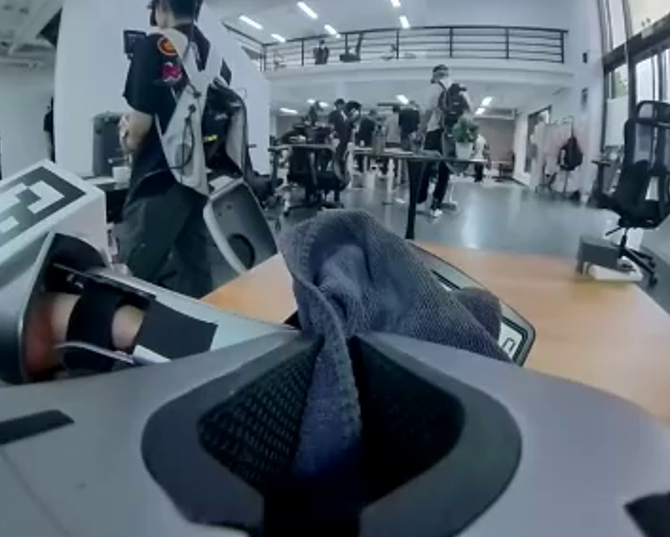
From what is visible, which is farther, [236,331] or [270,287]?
[270,287]

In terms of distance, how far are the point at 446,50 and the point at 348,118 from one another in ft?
14.559

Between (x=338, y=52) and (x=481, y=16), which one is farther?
(x=338, y=52)

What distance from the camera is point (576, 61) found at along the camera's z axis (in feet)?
11.170

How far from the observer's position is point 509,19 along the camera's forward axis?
150.81 inches

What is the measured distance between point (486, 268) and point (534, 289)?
5.67 inches

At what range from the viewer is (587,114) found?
342.6cm

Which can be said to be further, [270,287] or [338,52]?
[338,52]

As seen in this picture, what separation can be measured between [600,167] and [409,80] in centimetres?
475.8

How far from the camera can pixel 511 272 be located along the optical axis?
709 millimetres

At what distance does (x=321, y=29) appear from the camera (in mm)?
5312

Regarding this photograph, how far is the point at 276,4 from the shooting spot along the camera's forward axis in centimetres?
473.7

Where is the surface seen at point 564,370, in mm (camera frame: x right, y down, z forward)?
(347, 177, 380)

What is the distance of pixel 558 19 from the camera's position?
340.1 centimetres

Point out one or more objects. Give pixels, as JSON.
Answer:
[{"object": "dark cloth", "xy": [369, 287]}]

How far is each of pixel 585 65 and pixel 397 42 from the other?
3852 mm

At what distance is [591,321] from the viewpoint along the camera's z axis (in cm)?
47.8

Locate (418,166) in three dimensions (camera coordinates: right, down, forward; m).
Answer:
(0.487, -0.576, 1.537)
